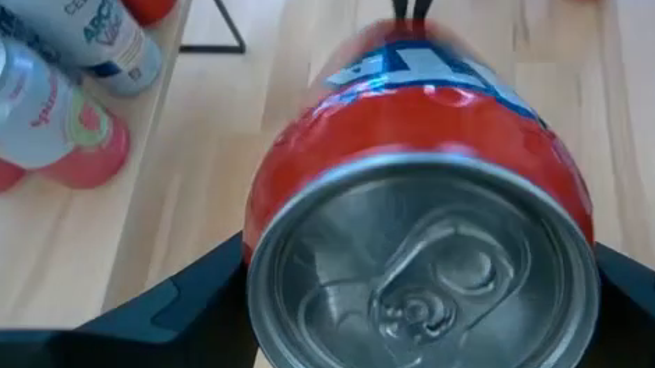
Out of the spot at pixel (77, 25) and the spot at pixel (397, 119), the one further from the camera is the spot at pixel (77, 25).
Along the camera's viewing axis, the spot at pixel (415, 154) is 6.6 centimeters out.
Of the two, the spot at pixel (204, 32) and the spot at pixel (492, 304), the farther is the spot at pixel (204, 32).
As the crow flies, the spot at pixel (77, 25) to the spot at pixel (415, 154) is 30.6 centimeters.
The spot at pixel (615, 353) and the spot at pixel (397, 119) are 4.7 centimeters apart.
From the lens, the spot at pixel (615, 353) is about 6.4 centimeters away.
